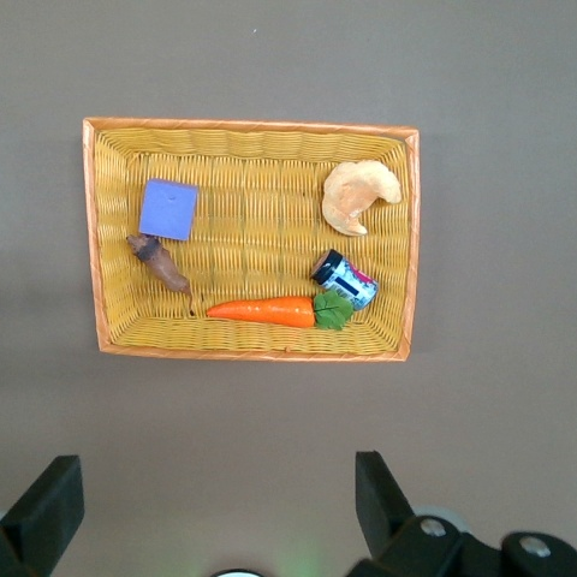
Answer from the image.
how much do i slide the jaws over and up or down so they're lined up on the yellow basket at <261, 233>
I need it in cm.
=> Right by 2.7 centimeters, up by 8.1 centimeters.
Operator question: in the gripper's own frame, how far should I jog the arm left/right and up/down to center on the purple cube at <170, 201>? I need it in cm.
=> Left by 8.0 centimeters, up by 11.9 centimeters.
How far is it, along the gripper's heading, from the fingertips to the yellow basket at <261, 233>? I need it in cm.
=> 42.6 centimeters.
